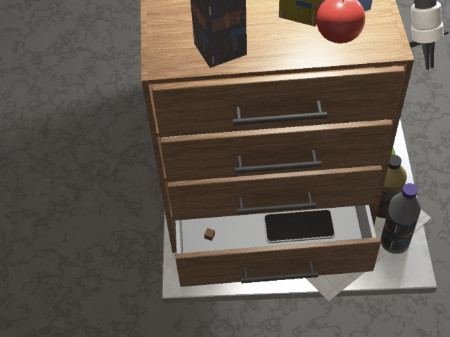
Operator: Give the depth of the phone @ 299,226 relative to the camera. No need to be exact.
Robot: ~168 cm.
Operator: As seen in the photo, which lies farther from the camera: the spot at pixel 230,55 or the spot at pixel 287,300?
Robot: The spot at pixel 287,300.
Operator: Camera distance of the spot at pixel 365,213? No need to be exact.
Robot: ~160 cm.
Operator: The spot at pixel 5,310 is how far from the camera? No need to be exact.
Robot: ~259 cm.
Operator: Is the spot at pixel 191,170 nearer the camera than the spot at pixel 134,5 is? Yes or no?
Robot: Yes.
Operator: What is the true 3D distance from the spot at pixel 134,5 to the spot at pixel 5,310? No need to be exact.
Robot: ~160 cm.
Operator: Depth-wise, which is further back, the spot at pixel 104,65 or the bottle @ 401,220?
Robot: The spot at pixel 104,65.
